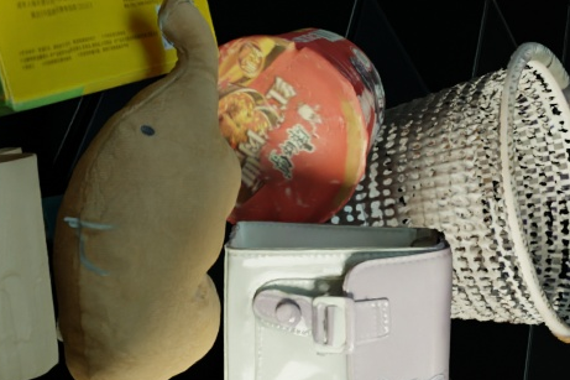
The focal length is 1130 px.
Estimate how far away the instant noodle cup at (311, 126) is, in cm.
79.5
